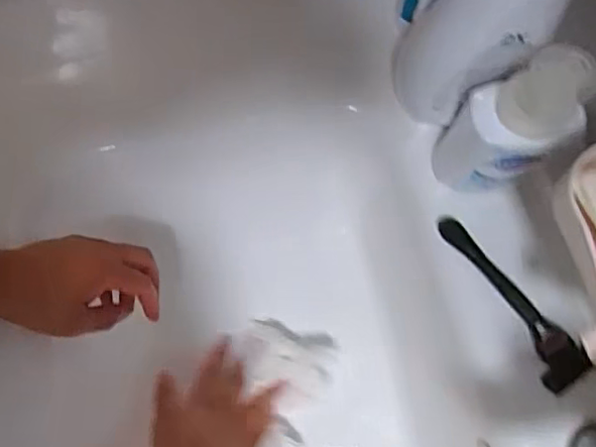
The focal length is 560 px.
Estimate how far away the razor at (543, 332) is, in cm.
41.7
